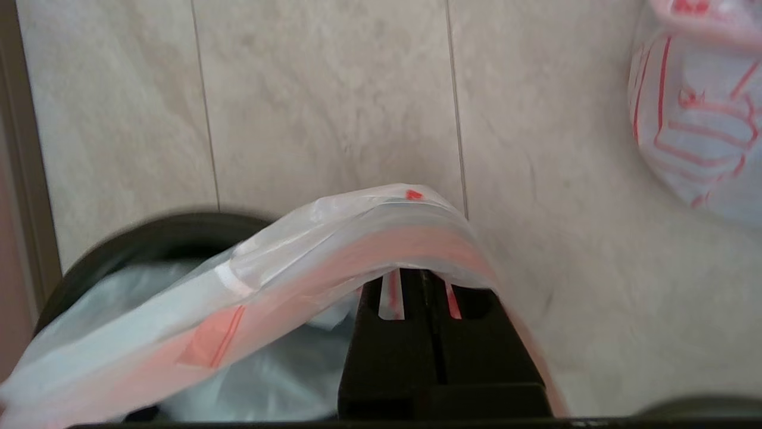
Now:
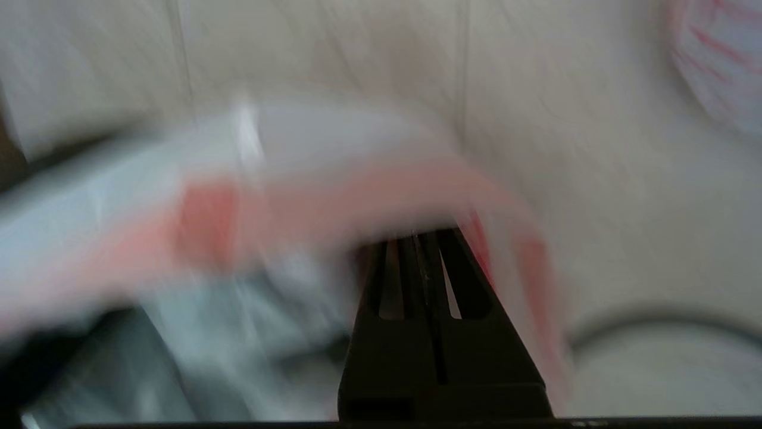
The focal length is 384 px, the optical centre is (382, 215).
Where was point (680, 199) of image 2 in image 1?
[687, 285]
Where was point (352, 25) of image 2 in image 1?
[362, 149]
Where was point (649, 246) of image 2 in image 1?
[669, 333]
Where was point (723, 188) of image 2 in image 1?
[727, 271]
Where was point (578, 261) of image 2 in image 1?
[600, 353]
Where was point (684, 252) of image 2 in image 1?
[706, 338]
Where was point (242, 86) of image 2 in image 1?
[265, 206]
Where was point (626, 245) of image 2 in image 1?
[646, 334]
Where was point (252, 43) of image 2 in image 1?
[274, 168]
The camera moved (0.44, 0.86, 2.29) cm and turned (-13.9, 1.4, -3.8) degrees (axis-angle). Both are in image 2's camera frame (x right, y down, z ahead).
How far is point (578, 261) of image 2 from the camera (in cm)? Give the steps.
Match in image 1: (600, 353)
Lens distortion: small
Corrected for the turn = (600, 353) rotated by (13.9, -1.4, 3.8) degrees = (570, 266)
Disparity in x = 570 − 578 = -8 px, too small to triangulate
Estimated depth ≈ 35.5 cm
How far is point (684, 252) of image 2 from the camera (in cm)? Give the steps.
Match in image 1: (706, 338)
Lens distortion: small
Corrected for the turn = (706, 338) rotated by (13.9, -1.4, 3.8) degrees = (669, 259)
Disparity in x = 669 − 684 = -15 px
Pixels from centre = 669 − 382 = 287 px
Depth = (focal length × move right − pixels from centre × move ahead) / disparity = (384 × 0.44 − 287 × 2.29) / (-15) = (168.96 − 657.23) / (-15) = -488.27 / (-15) = 32.6 cm
